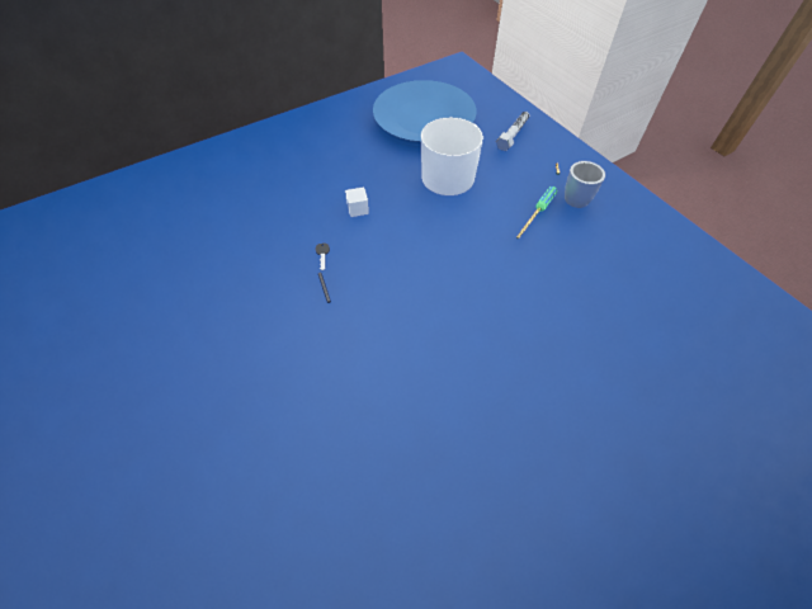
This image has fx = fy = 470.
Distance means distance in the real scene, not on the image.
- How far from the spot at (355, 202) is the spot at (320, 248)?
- 9 centimeters
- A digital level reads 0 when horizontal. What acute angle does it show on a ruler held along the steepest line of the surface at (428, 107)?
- 0 deg
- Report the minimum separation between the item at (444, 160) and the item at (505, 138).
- 7 centimeters
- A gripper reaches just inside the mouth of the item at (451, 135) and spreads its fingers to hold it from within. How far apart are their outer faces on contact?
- 9 centimeters
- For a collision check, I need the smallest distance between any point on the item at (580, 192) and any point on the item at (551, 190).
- 1 centimeter
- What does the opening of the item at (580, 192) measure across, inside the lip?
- 4 centimeters
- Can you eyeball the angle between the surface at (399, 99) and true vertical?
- 69 deg
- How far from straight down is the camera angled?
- 34 deg
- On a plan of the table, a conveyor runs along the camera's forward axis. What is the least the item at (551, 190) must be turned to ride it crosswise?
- 55 deg
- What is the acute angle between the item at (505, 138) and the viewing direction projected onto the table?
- 31 deg
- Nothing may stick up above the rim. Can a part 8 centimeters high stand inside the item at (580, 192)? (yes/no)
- no
